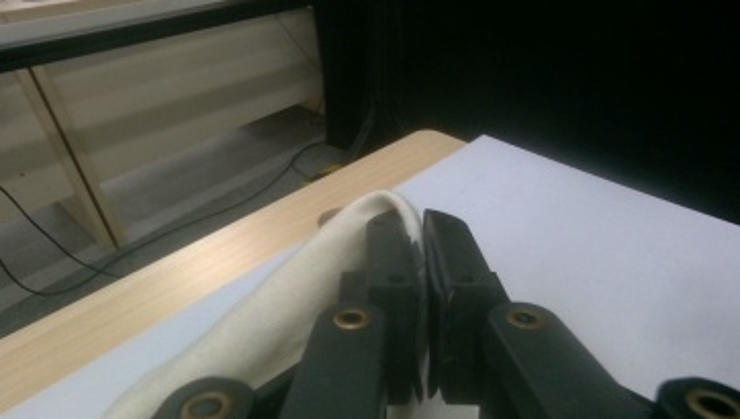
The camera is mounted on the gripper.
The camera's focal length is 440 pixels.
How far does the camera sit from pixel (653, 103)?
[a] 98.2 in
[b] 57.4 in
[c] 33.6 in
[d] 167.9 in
c
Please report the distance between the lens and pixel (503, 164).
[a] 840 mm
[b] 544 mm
b
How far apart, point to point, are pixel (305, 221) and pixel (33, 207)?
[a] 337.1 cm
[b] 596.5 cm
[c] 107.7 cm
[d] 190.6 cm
c
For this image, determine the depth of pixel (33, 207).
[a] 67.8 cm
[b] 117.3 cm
b
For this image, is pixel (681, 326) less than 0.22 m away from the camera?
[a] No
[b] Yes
a
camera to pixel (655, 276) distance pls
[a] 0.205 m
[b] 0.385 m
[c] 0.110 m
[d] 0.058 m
b
